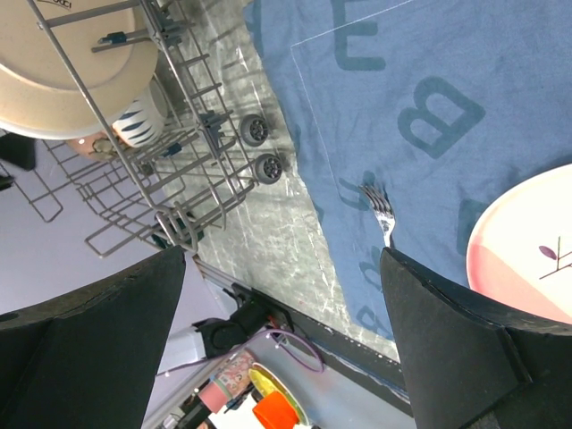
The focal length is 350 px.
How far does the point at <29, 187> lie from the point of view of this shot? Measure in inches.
27.5
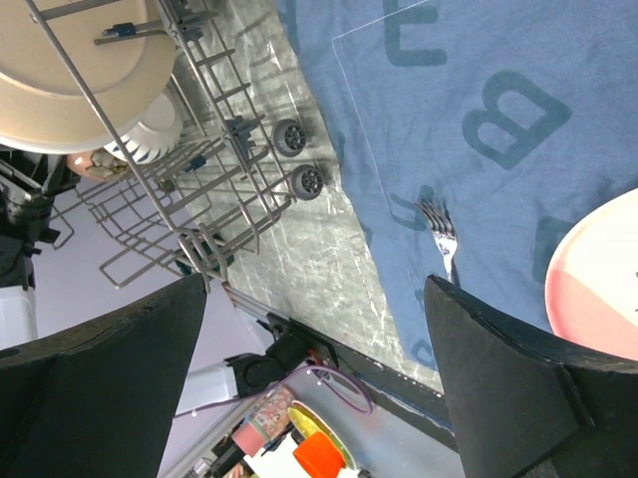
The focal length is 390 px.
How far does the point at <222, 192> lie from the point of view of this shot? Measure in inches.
24.6
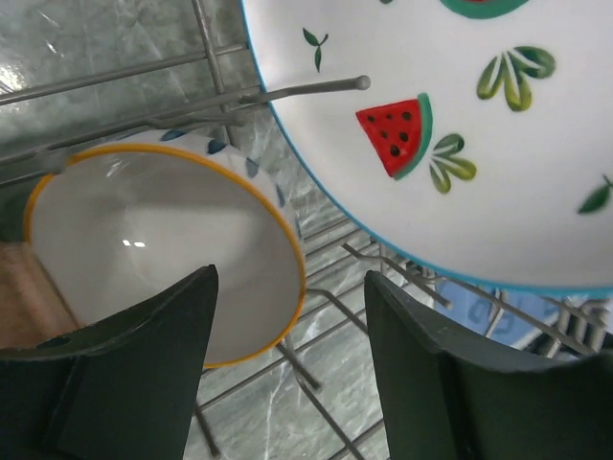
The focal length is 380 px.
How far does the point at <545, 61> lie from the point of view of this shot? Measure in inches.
4.0
